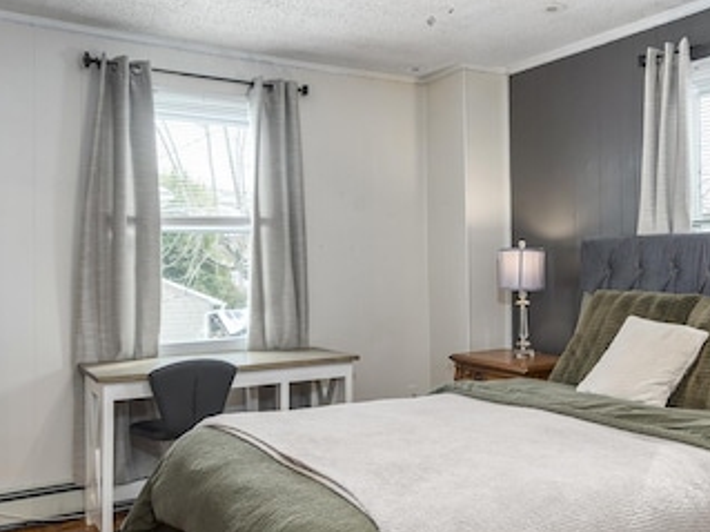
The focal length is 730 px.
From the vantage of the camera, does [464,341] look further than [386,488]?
Yes

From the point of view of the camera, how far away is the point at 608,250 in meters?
3.78

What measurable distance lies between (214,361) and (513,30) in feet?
7.77

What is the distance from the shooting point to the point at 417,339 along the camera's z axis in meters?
5.11

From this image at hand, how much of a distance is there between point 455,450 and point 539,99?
3.02 meters

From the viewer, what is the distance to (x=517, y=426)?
237 centimetres

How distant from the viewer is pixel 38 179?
4154mm

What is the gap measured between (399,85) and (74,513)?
3250 mm

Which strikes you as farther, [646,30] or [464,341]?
[464,341]

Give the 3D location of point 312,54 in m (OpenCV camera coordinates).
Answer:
(-0.23, -1.30, 4.63)

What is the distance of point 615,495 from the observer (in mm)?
1680

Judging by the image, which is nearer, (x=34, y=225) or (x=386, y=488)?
(x=386, y=488)

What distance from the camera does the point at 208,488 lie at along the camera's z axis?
87.1 inches

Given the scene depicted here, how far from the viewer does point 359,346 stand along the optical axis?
4.95 meters

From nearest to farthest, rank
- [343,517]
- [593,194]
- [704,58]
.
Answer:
[343,517]
[704,58]
[593,194]

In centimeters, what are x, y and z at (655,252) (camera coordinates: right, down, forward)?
(150, -7, 345)

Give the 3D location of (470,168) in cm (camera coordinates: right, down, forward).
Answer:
(76, -64, 469)

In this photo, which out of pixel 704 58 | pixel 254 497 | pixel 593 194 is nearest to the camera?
pixel 254 497

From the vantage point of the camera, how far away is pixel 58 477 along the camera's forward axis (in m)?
4.15

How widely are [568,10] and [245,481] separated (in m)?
2.83

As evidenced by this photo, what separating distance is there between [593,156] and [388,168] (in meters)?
1.51

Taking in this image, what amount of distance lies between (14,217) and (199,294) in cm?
101

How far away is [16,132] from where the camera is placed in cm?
411
